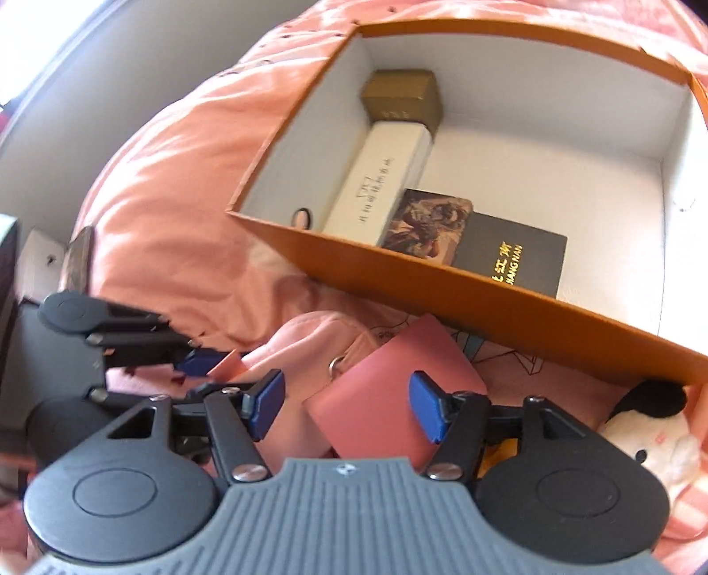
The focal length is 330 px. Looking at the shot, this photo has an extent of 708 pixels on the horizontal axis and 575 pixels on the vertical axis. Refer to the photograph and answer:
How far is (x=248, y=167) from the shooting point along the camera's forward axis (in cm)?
27.1

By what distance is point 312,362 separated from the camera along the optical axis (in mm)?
198

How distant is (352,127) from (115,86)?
1.122m

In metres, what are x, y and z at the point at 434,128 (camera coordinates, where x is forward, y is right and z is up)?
(0.278, 0.081, 0.161)

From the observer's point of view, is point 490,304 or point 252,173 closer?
point 490,304

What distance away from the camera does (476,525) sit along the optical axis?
1.64 inches

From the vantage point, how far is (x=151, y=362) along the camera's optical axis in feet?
0.544

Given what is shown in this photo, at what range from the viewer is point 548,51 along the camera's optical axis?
0.541ft

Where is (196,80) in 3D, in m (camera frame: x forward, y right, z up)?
(0.984, -0.594, 0.848)

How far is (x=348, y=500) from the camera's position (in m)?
0.049

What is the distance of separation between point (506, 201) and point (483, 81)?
11.4 cm

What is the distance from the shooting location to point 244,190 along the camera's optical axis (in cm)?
19.4

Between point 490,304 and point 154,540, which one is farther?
point 490,304

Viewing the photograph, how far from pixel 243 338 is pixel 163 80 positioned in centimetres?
121.6

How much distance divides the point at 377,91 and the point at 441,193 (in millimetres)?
112

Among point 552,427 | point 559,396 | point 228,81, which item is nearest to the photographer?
point 552,427

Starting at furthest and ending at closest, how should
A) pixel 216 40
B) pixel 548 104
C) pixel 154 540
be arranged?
pixel 216 40 → pixel 548 104 → pixel 154 540

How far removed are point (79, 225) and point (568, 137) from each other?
0.517 metres

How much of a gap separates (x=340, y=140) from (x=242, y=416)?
0.243 m

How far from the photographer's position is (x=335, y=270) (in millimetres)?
212

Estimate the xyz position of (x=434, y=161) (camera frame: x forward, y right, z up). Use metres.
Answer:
(0.277, 0.077, 0.124)

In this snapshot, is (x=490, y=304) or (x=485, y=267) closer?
(x=490, y=304)

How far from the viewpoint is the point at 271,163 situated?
0.676ft
